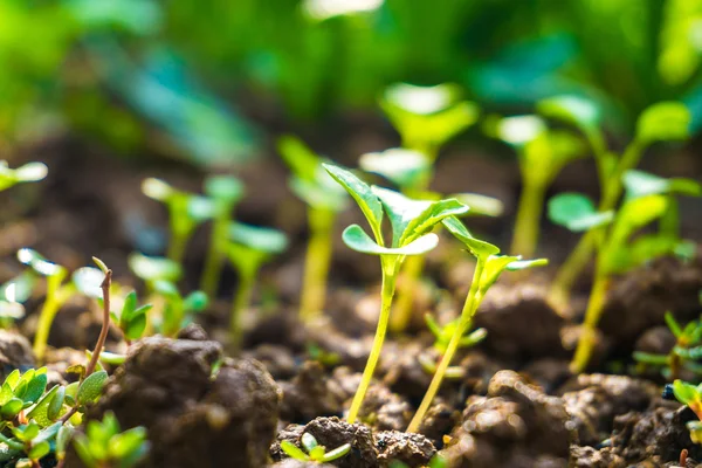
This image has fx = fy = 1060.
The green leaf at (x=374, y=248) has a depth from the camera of 8.3 in.
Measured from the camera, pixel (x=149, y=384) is 8.2 in away.
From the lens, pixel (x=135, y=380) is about 8.2 in away.
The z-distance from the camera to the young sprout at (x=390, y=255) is 8.8 in.
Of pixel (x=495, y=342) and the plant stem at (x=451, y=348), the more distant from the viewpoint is pixel (x=495, y=342).
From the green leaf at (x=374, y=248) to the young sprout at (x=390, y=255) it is 0.5 in.
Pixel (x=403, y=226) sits 9.0 in from the camera.
